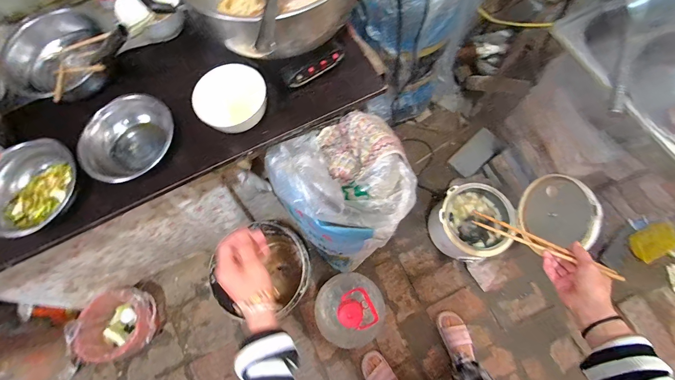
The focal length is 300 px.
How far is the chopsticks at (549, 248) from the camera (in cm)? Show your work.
Edges: (473, 220), (625, 280)
Physical size ~ 29.9 cm
Size in the image = sqrt((625 - 473)**2 + (280 - 220)**2) = 163 px
Depth = focal length * physical size / size in the image = 300 * 29.9 / 163 = 55.0 cm
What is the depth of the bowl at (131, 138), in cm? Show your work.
Edges: (78, 138), (172, 138)
Physical size ~ 19.2 cm
Size in the image = 172 - 78 = 94 px
Depth = focal length * physical size / size in the image = 300 * 19.2 / 94 = 61.3 cm
